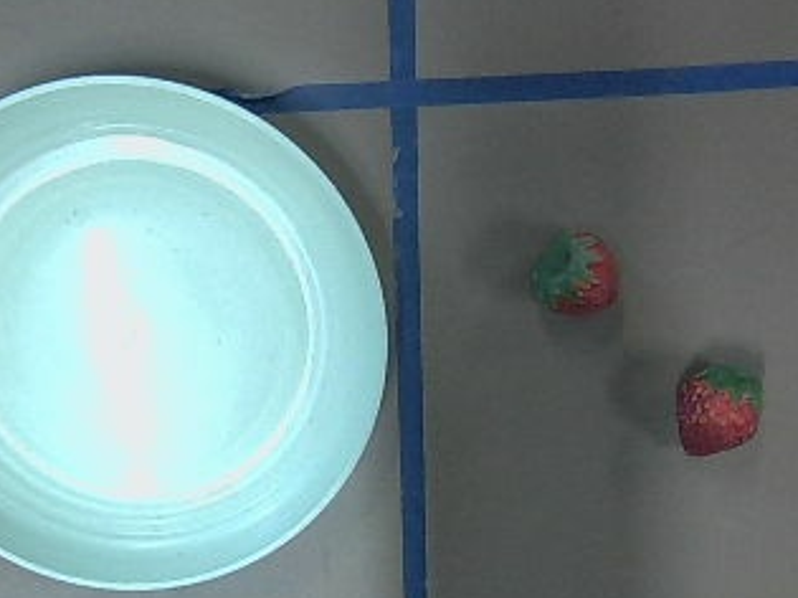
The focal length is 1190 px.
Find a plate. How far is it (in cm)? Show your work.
Pixel: (125, 320)
Opposite edges: (124, 77), (124, 586)
Span in pixels = 586 - 77 = 509 px
Physical span ≈ 19.6 cm
Distance from the camera = focal length * physical span / span in pixels = 1190 * 19.6 / 509 = 45.8 cm
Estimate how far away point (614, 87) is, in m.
0.44
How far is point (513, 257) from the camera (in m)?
0.46
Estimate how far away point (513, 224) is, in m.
0.46
